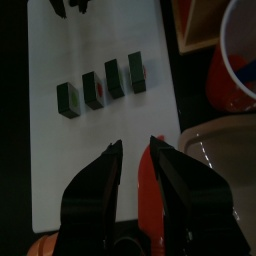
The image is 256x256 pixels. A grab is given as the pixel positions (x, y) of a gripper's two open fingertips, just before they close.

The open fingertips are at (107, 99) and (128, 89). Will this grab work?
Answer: Yes

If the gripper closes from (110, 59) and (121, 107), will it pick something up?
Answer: Yes

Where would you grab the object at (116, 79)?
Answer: [[109, 55], [123, 111]]

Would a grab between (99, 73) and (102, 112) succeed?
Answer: Yes

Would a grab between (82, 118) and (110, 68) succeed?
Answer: No

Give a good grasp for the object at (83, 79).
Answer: [[93, 67], [98, 122]]

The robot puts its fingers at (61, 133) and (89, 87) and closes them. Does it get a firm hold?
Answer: No

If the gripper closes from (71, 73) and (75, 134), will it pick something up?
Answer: Yes

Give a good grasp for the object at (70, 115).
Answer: [[69, 81], [75, 125]]

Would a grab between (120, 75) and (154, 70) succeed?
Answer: No

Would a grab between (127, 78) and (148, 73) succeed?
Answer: Yes

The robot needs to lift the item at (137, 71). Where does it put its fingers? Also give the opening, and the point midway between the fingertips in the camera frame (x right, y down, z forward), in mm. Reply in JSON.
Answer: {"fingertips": [[138, 46], [138, 108]], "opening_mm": 81, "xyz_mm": [15, -64, 260]}

